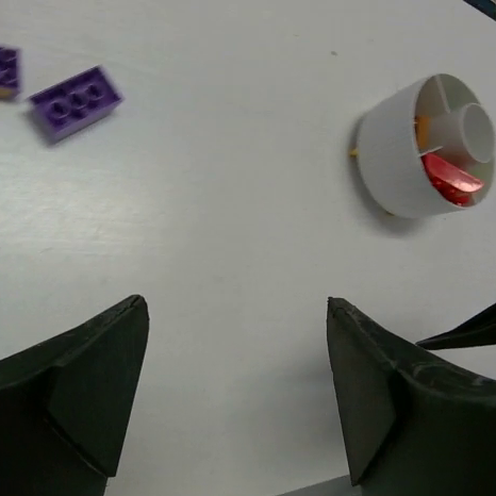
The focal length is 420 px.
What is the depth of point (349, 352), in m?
0.114
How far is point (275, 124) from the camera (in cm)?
43.8
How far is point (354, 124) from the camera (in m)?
0.501
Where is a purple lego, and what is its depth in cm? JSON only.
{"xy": [70, 105], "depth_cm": 31.5}
